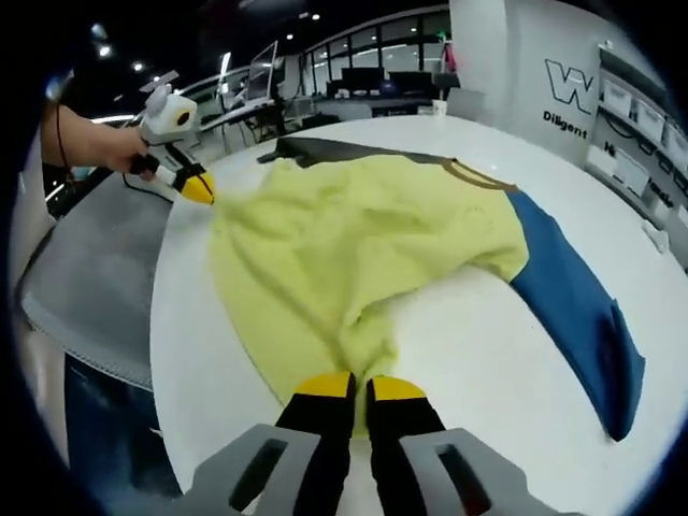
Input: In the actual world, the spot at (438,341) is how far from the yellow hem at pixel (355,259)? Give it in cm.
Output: Between the spot at (438,341) and the yellow hem at pixel (355,259), the distance is 8.4cm.
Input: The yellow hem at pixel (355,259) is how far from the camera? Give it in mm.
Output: The yellow hem at pixel (355,259) sits 171mm from the camera.
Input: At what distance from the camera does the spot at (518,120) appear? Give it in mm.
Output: The spot at (518,120) lies at roughly 1579mm from the camera.
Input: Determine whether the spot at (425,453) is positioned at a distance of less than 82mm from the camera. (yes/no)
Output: yes
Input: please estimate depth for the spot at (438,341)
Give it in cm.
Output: From where the picture was taken, the spot at (438,341) is about 14.0cm away.
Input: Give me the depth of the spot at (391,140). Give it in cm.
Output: The spot at (391,140) has a depth from the camera of 47.0cm.
